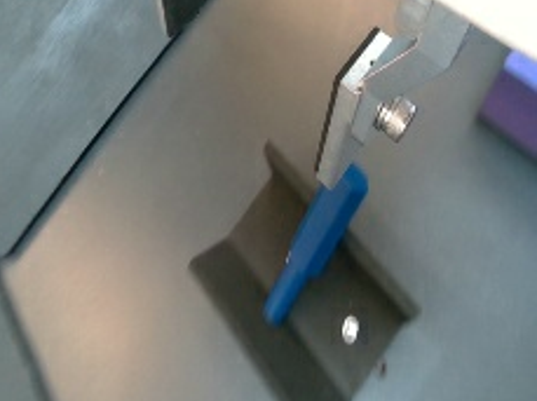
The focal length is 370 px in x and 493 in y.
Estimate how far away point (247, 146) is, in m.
0.310
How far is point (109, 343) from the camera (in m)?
0.297
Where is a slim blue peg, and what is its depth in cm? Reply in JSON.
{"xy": [320, 245], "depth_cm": 21.2}
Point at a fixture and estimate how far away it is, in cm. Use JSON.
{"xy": [256, 291], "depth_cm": 26.3}
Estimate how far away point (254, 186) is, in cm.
29.9
